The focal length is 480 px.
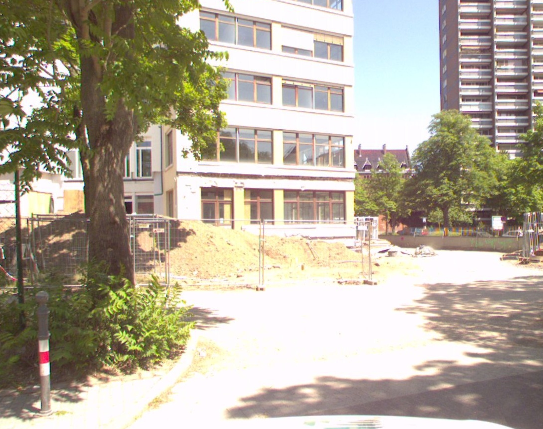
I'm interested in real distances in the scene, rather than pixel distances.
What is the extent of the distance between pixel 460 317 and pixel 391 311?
1.39 metres

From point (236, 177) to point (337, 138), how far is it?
930cm

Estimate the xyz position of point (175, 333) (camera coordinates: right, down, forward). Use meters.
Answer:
(-1.12, 1.44, 6.05)

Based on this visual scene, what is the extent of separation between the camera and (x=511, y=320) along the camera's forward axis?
798 centimetres

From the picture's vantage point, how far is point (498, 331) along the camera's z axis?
712 centimetres

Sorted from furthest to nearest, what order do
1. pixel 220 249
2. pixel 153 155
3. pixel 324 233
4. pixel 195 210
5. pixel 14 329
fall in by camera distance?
1. pixel 153 155
2. pixel 324 233
3. pixel 195 210
4. pixel 220 249
5. pixel 14 329

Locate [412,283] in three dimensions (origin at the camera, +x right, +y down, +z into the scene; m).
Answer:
(4.49, 2.16, 14.65)

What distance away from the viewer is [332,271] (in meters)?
19.1

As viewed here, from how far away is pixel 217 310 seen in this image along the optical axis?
405 inches

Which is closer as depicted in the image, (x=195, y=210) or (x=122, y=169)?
(x=122, y=169)

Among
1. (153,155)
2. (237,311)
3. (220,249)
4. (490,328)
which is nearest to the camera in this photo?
(490,328)

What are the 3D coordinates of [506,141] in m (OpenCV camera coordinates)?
(38.95, -11.82, 75.22)

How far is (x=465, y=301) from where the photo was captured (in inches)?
407

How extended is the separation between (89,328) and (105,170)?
2.08m

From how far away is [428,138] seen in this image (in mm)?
43184

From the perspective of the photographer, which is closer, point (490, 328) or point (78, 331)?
point (78, 331)

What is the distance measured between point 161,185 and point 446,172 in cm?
2523

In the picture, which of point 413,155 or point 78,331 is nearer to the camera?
point 78,331

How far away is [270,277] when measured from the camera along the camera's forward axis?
56.4 ft

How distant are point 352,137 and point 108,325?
1300 inches

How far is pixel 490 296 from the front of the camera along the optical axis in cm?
1118

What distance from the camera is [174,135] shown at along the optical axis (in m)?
33.3

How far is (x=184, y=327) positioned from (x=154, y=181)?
33231 millimetres
